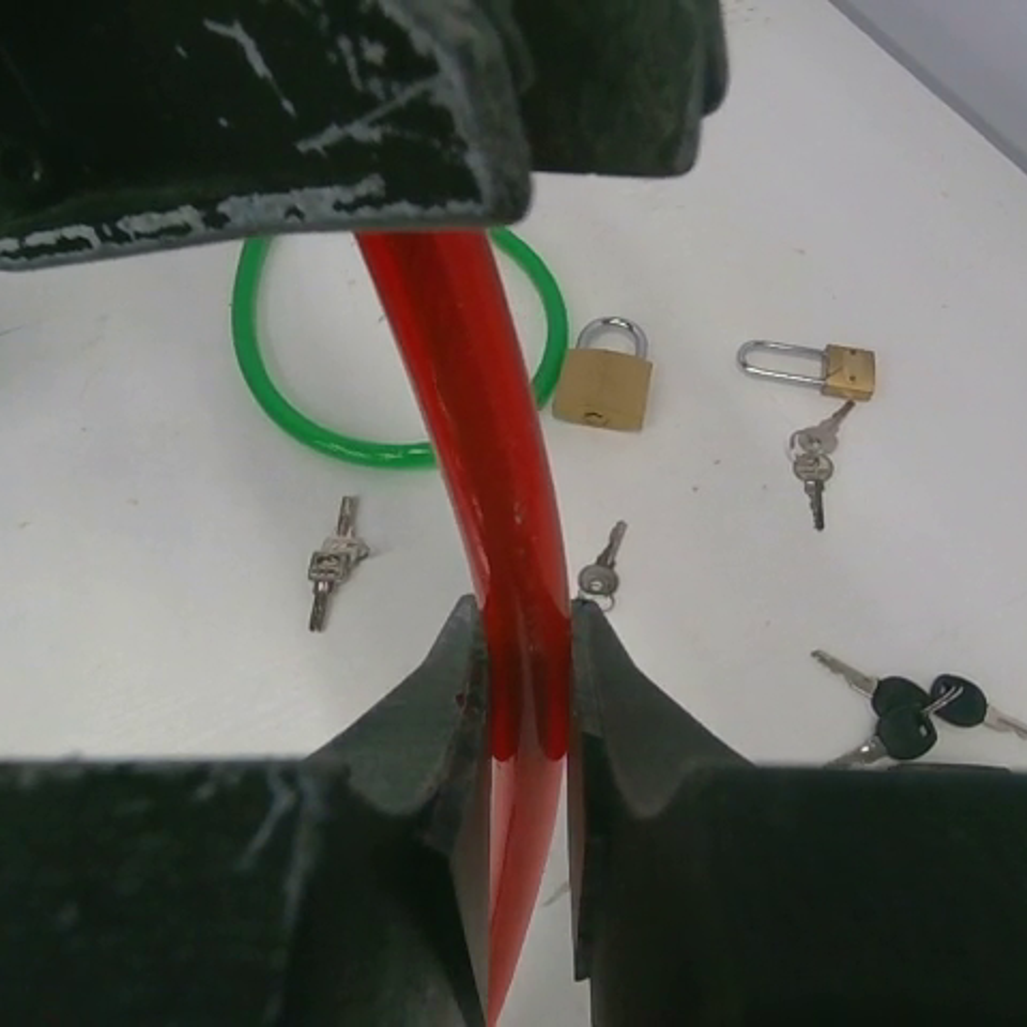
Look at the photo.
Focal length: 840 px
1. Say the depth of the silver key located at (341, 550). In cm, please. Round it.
40 cm
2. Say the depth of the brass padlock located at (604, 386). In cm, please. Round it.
44 cm
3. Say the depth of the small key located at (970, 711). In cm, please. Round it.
36 cm
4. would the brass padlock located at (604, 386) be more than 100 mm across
No
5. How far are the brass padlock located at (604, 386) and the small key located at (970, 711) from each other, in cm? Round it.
23 cm
